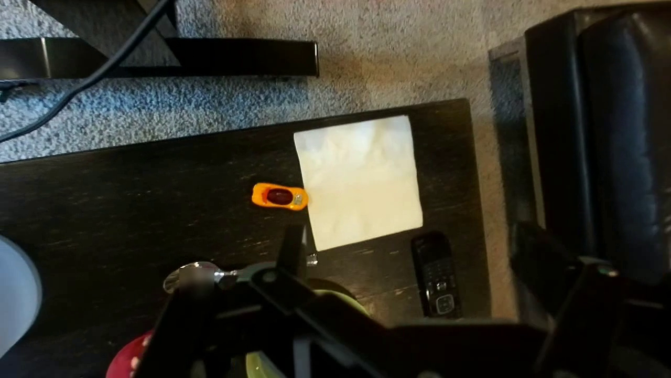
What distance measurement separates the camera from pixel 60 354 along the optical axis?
0.473 m

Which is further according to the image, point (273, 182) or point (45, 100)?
point (45, 100)

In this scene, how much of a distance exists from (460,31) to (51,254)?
1.068 metres

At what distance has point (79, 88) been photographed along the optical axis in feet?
1.420

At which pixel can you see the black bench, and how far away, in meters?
(157,199), 0.482 meters

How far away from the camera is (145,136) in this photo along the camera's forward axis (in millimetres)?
870

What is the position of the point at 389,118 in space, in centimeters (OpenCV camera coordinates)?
(7.2, -10.2, 54.0)

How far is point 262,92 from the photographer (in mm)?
940

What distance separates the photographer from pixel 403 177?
21.77 inches

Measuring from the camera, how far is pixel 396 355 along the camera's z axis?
7.5 centimetres

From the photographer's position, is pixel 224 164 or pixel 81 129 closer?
pixel 224 164

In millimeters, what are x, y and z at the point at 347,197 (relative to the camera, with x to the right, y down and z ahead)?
(13, 8, 536)

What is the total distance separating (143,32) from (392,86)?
2.580 ft

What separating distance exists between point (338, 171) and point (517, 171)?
0.730 m

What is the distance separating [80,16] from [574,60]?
30.17 inches

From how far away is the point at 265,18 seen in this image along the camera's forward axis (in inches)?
36.07

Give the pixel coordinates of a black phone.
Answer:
[437, 275]

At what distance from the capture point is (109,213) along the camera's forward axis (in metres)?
0.472

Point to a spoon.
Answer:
(196,273)

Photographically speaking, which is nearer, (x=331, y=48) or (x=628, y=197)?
(x=628, y=197)
